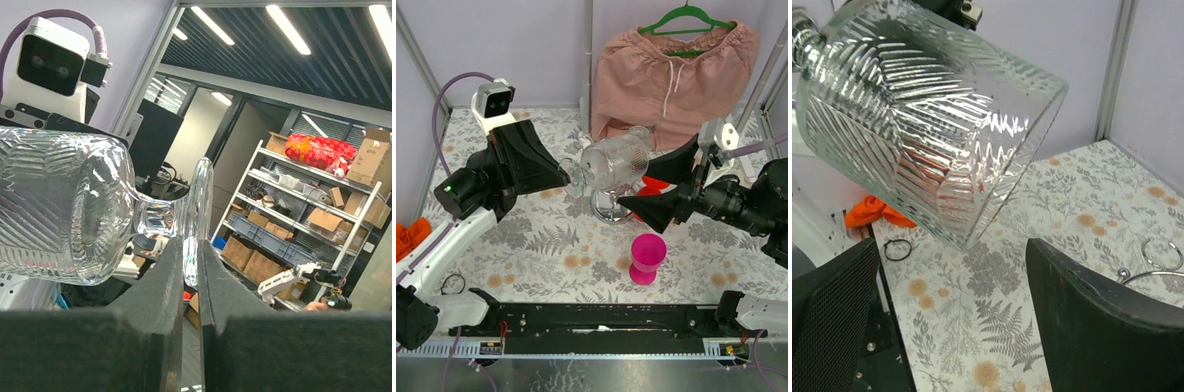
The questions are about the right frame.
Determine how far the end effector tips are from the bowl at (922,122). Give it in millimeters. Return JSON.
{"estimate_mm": 64}
